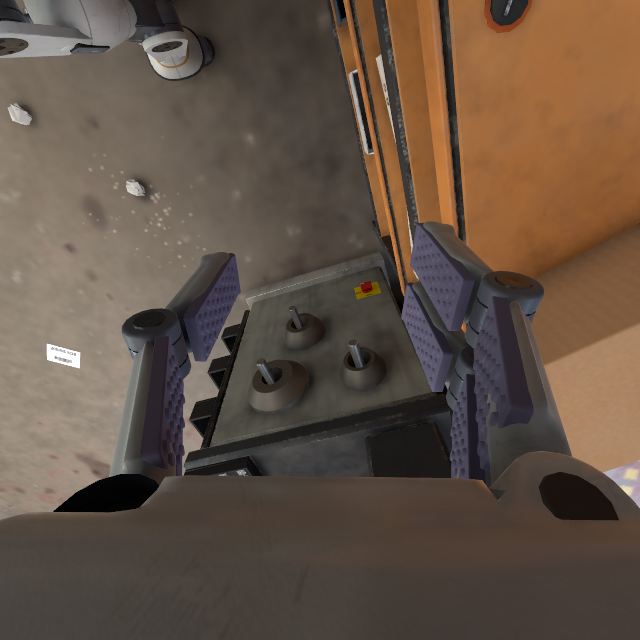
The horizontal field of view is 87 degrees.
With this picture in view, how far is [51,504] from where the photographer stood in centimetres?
234.8

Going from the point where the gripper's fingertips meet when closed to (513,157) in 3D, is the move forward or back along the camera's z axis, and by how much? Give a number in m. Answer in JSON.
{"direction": "forward", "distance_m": 0.168}

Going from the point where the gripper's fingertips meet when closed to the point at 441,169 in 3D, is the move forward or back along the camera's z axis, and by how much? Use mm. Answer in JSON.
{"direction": "forward", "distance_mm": 186}

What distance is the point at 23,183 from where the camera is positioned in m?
1.223

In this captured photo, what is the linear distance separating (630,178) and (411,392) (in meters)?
0.545

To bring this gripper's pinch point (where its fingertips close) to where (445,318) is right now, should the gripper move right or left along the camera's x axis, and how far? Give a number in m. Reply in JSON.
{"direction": "right", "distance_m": 0.037}

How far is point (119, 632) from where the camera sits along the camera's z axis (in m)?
0.028

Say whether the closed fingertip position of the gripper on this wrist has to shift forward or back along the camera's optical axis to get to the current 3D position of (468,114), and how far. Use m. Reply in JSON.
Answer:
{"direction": "forward", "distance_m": 0.149}

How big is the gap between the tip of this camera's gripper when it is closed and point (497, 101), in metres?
0.265

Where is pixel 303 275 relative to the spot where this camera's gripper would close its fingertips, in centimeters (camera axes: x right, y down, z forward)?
(-7.2, -17.9, 130.0)

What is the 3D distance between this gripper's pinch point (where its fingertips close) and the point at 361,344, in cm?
84.0

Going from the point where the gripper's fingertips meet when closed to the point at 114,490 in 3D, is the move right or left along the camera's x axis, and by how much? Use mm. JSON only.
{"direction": "left", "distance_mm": 33}

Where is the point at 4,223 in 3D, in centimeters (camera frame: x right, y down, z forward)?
(-122.7, -37.5, 129.9)

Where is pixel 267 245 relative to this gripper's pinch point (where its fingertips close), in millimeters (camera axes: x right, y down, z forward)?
(-217, -294, 1241)

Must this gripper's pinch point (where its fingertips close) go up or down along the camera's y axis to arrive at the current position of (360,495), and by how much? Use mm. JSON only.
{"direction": "down", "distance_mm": 34}

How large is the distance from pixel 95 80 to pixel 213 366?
3.248 feet

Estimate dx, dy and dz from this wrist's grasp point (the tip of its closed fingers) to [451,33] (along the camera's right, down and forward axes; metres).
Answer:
(0.098, -0.204, 0.122)

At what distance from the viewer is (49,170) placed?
3.944 ft

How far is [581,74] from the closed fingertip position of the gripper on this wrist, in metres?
0.309

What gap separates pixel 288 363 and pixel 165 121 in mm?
933
